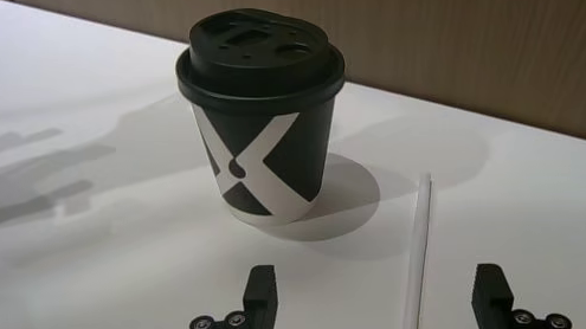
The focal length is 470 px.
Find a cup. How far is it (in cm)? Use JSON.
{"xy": [262, 110], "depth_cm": 22.8}
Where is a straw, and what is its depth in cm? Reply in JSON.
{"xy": [417, 253], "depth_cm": 29.0}
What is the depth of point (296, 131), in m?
0.248
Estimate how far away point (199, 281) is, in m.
0.266
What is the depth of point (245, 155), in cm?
25.3
